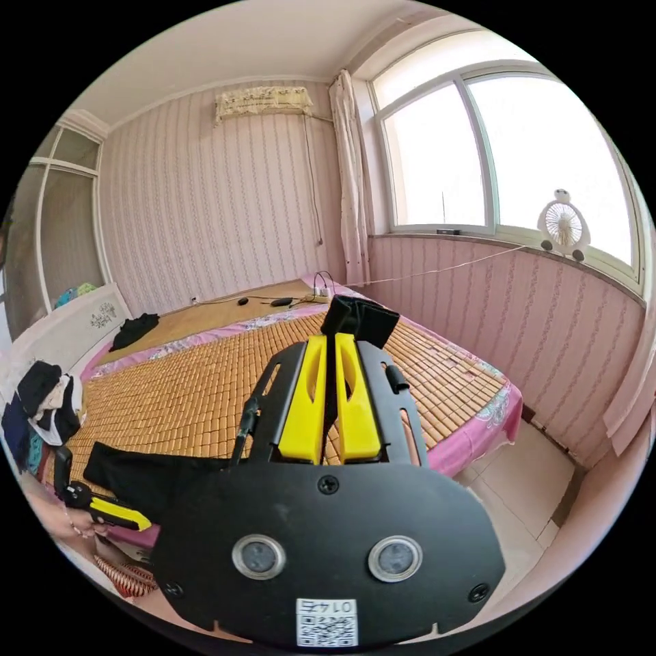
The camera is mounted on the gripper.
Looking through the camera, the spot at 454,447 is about 1 ft away.
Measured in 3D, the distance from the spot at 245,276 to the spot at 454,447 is 7 ft.
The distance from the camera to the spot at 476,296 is 3 ft.
